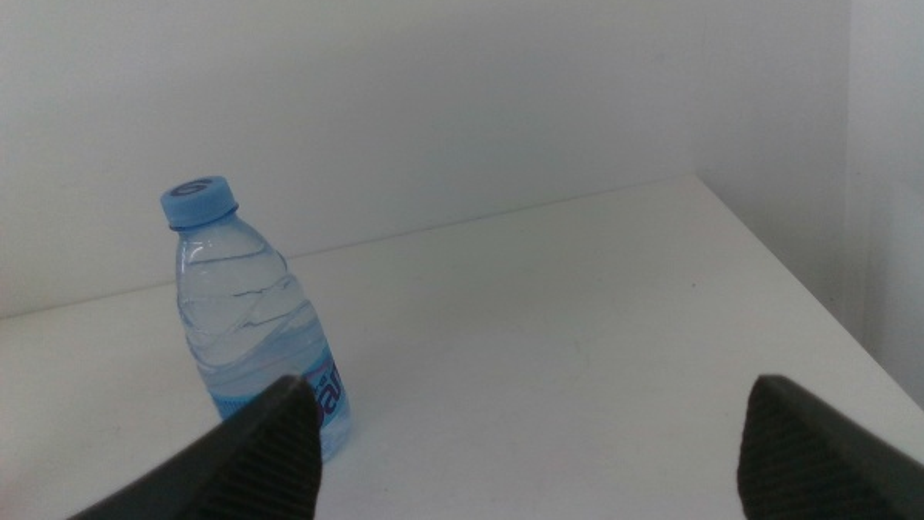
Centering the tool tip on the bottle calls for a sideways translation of 12.2 cm to the left.
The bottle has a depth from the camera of 34.0 cm.
